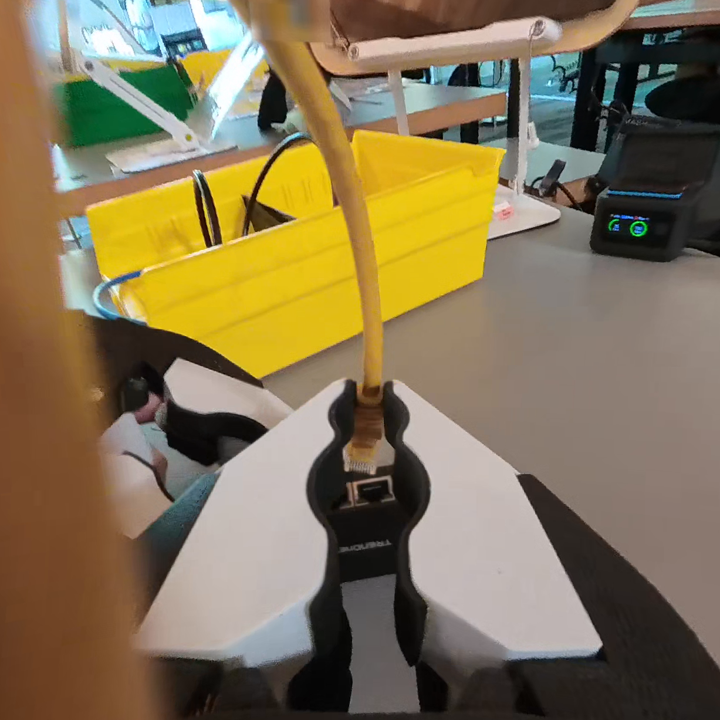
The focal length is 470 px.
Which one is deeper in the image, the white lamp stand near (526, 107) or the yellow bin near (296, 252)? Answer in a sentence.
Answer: The white lamp stand is the farther one.
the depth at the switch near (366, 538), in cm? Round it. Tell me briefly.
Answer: Looks like 19 cm.
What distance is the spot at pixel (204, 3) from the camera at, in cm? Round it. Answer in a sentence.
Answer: The camera is 486 cm from the spot at pixel (204, 3).
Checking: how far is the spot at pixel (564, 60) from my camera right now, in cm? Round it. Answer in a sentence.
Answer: I'd estimate 477 cm.
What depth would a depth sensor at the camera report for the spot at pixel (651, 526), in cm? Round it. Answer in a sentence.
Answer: It's about 21 cm away.
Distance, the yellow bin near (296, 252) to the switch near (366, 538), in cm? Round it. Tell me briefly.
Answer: Around 20 cm, point to point.
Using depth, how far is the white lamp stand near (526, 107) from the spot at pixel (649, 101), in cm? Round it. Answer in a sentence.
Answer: It comes to 225 cm.
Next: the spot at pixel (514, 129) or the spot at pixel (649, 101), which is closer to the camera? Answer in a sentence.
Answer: The closer one is the spot at pixel (514, 129).
